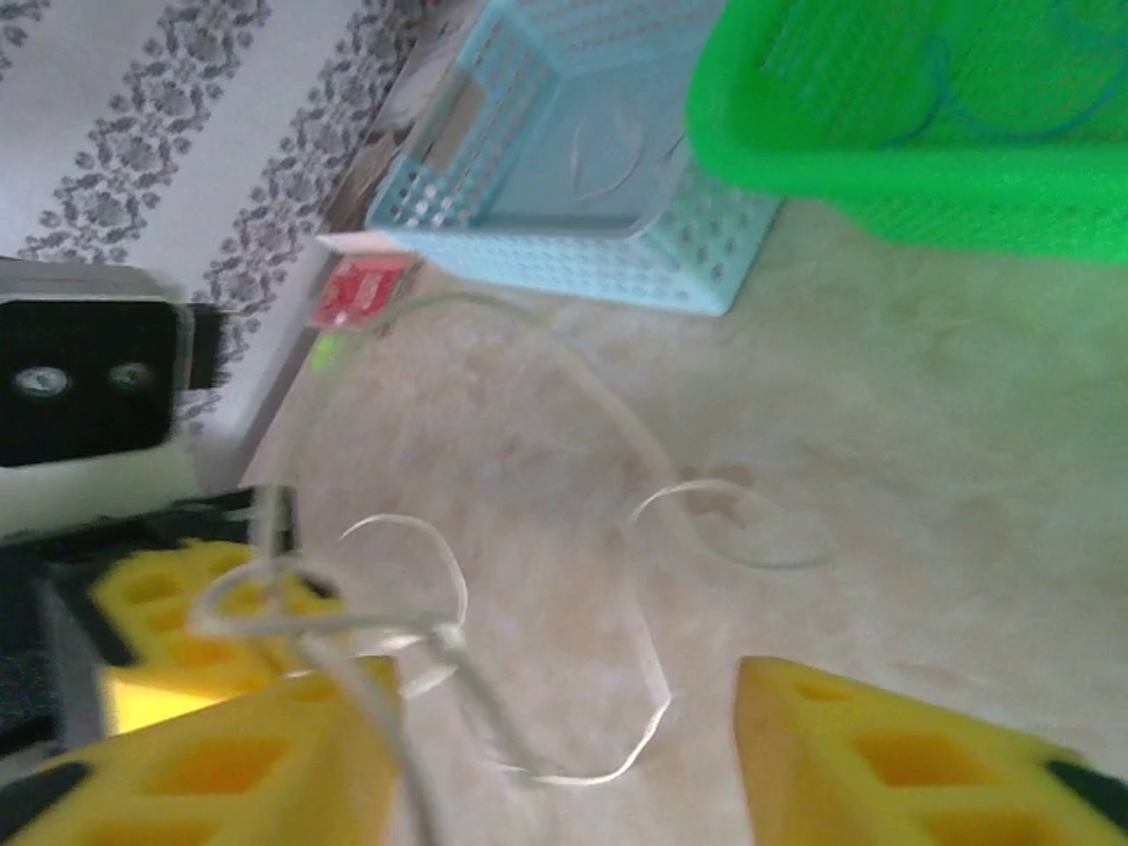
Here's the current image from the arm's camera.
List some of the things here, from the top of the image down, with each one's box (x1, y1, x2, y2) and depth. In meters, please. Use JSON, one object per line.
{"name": "light blue plastic basket", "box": [367, 0, 777, 314], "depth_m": 0.520}
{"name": "green plastic basket", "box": [687, 0, 1128, 261], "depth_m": 0.293}
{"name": "red packet", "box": [312, 254, 412, 328], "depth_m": 0.655}

